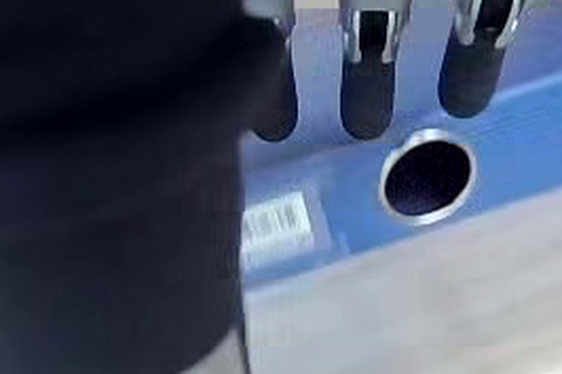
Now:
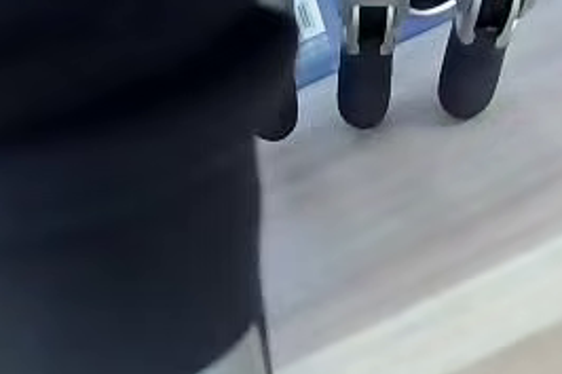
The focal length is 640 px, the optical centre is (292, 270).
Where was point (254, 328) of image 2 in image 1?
on the gripper
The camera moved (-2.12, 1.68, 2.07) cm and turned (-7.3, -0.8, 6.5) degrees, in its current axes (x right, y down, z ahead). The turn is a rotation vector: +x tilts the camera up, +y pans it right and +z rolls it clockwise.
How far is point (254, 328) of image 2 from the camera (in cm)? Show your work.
Same point in image 1: it moves with the camera, so can't triangulate
Depth by eye ≈ 6.9 cm
